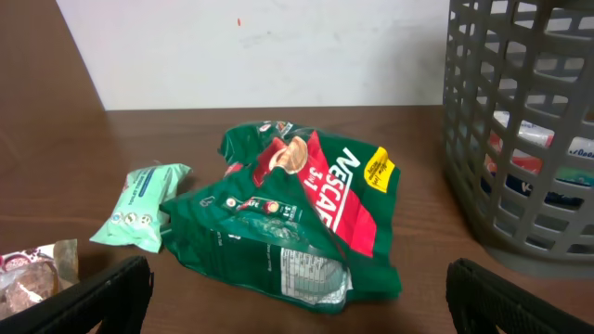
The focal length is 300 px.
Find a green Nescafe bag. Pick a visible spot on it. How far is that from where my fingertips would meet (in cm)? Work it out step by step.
Where the fingertips would meet: at (296, 274), depth ≈ 9.5 cm
Green Nescafe bag: at (281, 231), depth ≈ 23.3 cm
Forward = object depth - fingertip depth = 23.3 - 9.5 = 13.8 cm
Right of the fingertips ≈ -1.3 cm
Down from the fingertips ≈ 1.6 cm
Total distance = sqrt(forward^2 + right^2 + down^2) = sqrt(13.8^2 + (-1.3)^2 + 1.6^2) = 14.0 cm
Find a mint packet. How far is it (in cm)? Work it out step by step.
Position in the image: (131, 227)
Edge pixels: (124, 244), (156, 166)
Apparent size = sqrt((156 - 124)^2 + (244 - 166)^2) = 84 px
Real size ≈ 9.9 cm
Distance = focal length * real size / apparent size = 300 * 9.9 / 84 = 35.4 cm
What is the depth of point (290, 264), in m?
0.235
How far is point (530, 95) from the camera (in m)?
0.204
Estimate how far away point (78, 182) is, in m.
0.453
